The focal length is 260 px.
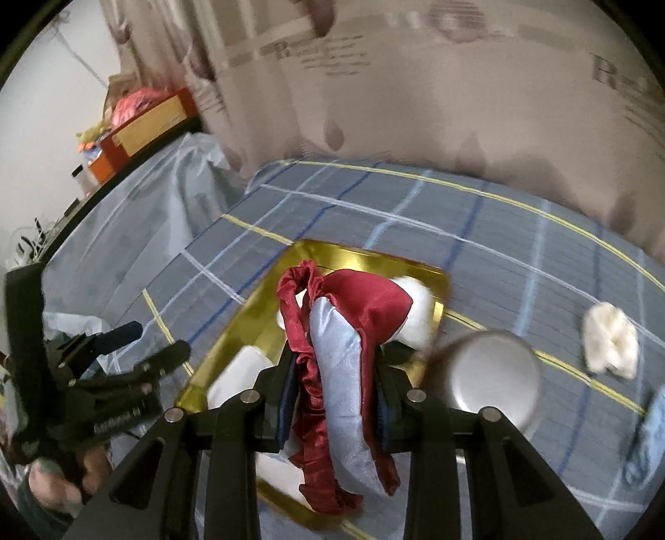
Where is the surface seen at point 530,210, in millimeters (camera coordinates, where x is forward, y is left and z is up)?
(281, -293, 105)

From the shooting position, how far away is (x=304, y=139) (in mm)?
543

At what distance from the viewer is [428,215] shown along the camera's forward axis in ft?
1.096

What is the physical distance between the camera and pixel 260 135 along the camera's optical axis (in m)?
0.521

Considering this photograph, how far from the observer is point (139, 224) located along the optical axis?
2.147ft

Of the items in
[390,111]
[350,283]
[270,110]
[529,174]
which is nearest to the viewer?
[350,283]

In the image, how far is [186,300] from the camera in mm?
342

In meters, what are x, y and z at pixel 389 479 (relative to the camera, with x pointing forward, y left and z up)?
(0.074, -0.022, -0.074)

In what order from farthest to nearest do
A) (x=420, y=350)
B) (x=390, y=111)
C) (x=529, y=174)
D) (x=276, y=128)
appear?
(x=276, y=128) > (x=390, y=111) > (x=529, y=174) > (x=420, y=350)

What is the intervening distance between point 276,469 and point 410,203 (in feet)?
1.211

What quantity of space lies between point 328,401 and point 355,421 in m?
0.012

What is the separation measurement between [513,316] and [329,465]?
0.772 ft

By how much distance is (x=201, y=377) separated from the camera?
21.0cm

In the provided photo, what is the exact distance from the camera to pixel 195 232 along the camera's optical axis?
80.4 centimetres

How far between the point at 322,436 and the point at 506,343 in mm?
163

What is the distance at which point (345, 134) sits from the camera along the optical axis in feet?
1.501

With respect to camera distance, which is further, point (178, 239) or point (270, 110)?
point (178, 239)

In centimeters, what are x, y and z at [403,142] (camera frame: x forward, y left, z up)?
(38.8, -12.7, 24.4)

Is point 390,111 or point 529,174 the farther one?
point 390,111

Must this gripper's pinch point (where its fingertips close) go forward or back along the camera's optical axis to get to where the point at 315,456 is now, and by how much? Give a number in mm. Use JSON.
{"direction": "back", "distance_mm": 45}

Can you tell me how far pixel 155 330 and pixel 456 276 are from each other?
422 mm

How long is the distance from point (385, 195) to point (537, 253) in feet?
0.808

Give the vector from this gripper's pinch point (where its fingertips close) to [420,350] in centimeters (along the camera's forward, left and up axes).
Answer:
(7.7, -7.6, -2.2)

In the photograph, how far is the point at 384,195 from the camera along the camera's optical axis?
1.266 feet

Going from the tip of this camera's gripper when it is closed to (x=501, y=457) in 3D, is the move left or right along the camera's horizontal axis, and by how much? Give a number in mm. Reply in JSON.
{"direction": "right", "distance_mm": 45}

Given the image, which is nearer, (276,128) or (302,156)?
(276,128)

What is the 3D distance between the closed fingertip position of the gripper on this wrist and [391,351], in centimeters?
9.5
